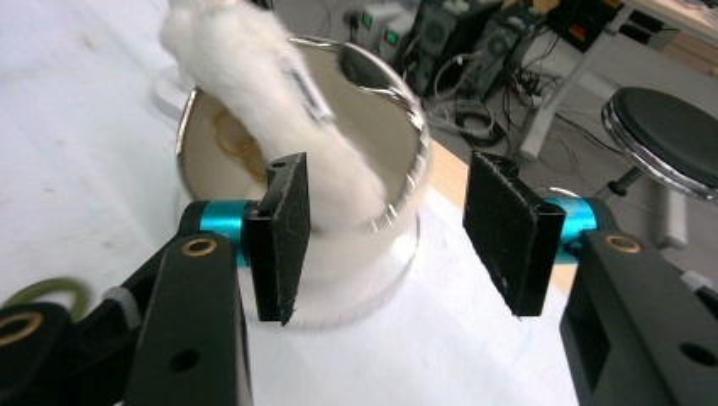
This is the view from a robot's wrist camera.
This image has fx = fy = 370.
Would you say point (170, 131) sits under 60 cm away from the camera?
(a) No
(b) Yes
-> b
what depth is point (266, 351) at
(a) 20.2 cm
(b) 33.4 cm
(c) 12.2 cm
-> a
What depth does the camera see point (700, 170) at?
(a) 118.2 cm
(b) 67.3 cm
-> b
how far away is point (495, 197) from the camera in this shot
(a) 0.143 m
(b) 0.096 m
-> b
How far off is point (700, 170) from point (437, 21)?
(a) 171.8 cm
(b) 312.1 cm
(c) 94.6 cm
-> c
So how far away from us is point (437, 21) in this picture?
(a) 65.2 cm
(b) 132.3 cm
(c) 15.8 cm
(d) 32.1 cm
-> b
